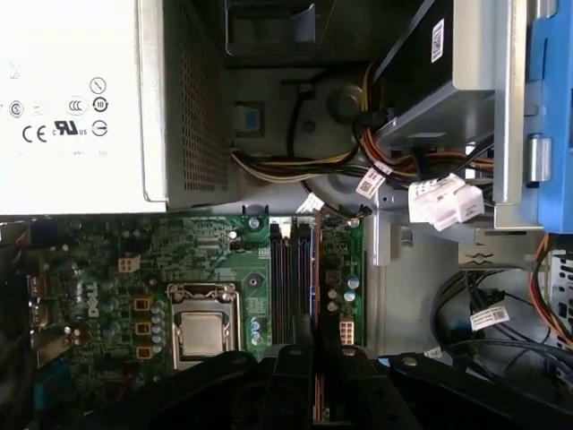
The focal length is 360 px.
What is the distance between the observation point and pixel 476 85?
0.110 meters

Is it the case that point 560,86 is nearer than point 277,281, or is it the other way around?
point 560,86

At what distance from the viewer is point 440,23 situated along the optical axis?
0.119 metres

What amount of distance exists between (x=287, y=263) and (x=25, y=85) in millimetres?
182

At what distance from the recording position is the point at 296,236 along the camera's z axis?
250 mm

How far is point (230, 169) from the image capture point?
23.8 cm

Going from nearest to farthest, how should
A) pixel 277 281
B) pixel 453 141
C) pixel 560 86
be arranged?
pixel 560 86
pixel 453 141
pixel 277 281

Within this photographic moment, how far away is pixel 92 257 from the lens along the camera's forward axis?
0.262 meters

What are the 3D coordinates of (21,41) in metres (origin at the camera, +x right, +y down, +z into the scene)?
(-0.085, -0.057, 0.112)

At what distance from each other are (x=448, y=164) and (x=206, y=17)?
0.187 meters

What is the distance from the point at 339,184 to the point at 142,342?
19.1 cm

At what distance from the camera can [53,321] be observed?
0.267m

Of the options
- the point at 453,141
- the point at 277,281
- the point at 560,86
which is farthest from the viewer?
the point at 277,281

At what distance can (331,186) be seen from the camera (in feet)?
0.877

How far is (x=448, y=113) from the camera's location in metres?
0.140

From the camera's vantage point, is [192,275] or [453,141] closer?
[453,141]

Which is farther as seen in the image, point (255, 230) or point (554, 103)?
point (255, 230)

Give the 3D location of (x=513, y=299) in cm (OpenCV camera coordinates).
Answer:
(17.7, 6.3, 27.4)

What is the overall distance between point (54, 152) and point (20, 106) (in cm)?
1.8

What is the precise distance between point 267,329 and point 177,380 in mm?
176

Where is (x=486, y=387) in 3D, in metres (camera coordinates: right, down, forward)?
(0.052, 0.044, 0.091)

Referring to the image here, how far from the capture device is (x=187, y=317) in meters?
0.260

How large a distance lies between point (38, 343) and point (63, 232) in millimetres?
81
